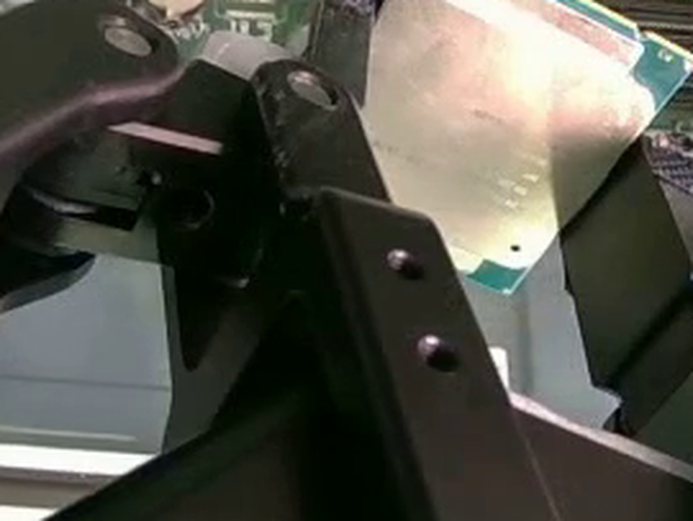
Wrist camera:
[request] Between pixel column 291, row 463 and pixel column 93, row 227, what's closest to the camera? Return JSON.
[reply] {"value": "pixel column 291, row 463"}
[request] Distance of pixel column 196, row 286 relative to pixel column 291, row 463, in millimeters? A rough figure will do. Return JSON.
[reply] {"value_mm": 40}
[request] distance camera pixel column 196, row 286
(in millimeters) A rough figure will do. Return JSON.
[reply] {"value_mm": 113}
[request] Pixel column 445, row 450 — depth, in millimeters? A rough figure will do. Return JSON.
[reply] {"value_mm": 73}
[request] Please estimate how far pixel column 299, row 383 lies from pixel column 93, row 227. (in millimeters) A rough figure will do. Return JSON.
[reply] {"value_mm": 37}
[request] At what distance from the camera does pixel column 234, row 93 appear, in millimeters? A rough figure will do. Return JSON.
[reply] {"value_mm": 121}
